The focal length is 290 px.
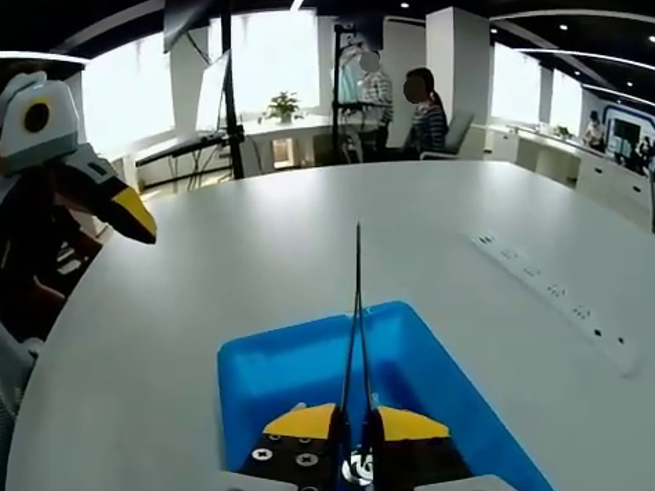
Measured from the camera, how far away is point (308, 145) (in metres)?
2.991

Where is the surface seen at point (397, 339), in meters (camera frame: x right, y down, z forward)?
(0.046, 0.062, 0.183)

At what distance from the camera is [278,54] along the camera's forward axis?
3.498 m

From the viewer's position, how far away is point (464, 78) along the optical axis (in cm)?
334.9

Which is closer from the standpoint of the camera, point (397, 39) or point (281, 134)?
point (281, 134)

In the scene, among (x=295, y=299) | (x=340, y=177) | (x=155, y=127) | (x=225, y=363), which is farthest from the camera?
(x=155, y=127)

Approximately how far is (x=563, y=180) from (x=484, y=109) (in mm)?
1844

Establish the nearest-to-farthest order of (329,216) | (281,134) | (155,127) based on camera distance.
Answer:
(329,216), (281,134), (155,127)

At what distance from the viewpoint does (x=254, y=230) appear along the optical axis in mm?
422

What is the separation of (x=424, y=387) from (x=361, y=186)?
0.479m

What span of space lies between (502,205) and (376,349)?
1.476 feet

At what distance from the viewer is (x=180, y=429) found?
0.152 m

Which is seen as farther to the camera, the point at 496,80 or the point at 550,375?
the point at 496,80

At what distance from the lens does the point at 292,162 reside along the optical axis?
3.731 meters

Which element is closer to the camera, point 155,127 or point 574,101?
point 155,127

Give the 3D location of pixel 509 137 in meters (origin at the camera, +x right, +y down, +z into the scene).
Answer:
(1.833, -1.182, 2.465)

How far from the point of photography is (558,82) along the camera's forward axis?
373.7cm

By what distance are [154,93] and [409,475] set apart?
479.8 centimetres

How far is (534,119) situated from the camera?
163.55 inches

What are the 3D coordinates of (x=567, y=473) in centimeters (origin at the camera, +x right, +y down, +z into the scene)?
(14.6, 13.8, 9.0)

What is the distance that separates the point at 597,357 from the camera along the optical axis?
162 millimetres

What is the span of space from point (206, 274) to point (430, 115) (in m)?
2.047

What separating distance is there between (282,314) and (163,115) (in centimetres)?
451.9
